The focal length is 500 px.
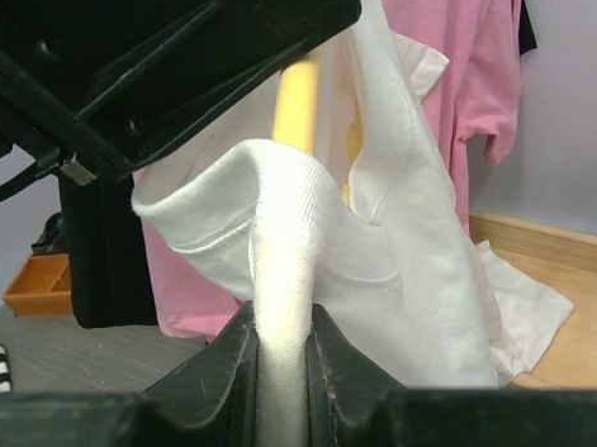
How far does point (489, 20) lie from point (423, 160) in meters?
0.37

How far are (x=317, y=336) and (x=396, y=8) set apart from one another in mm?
385

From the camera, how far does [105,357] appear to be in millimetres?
686

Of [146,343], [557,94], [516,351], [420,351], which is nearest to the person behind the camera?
[420,351]

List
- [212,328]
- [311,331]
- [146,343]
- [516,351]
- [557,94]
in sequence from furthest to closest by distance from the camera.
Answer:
[146,343] > [557,94] > [516,351] > [212,328] > [311,331]

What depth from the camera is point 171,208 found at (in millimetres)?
156

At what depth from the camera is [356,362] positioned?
9.4cm

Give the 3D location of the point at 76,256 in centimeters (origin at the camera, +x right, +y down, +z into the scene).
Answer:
(-18.0, 2.7, 39.8)

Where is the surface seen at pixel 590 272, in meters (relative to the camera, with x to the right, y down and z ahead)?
(0.367, 0.062, 0.625)

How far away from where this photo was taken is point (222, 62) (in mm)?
142

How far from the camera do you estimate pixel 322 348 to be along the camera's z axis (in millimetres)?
102

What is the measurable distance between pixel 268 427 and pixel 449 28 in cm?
44.6

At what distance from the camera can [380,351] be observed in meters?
0.18

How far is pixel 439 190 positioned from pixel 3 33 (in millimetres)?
162

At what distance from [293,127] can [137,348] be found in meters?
0.63

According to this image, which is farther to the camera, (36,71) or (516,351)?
(516,351)

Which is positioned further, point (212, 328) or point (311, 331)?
point (212, 328)

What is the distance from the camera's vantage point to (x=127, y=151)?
0.480ft

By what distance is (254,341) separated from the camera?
109 mm

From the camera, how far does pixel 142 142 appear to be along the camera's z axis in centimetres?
15.0

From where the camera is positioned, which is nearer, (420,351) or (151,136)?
(151,136)

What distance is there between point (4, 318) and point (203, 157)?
771 mm

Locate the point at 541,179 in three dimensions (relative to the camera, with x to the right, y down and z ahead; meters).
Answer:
(0.330, -0.060, 0.681)
